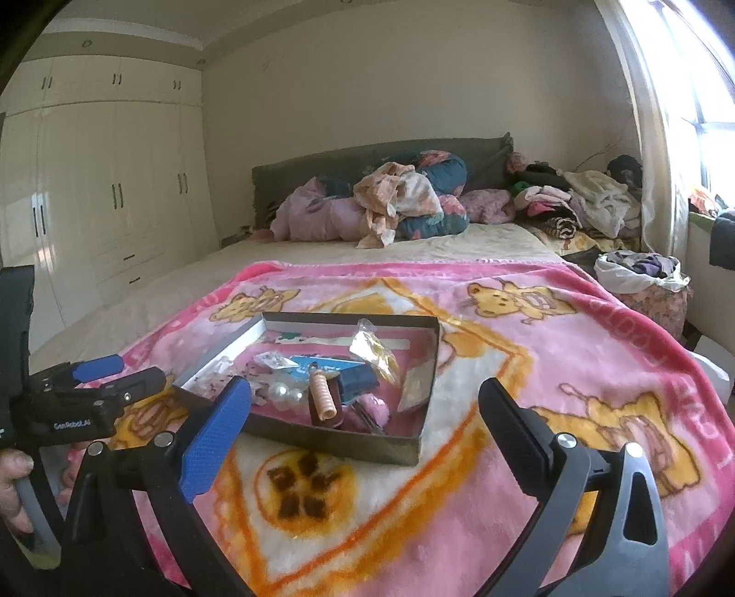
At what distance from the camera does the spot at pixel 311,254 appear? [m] 1.18 m
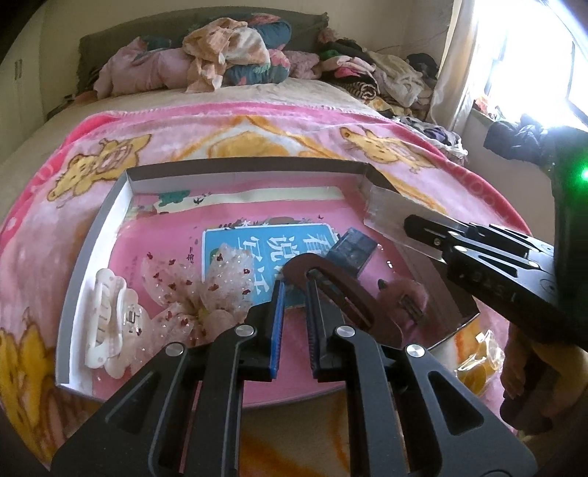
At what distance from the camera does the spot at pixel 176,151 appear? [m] 0.30 m
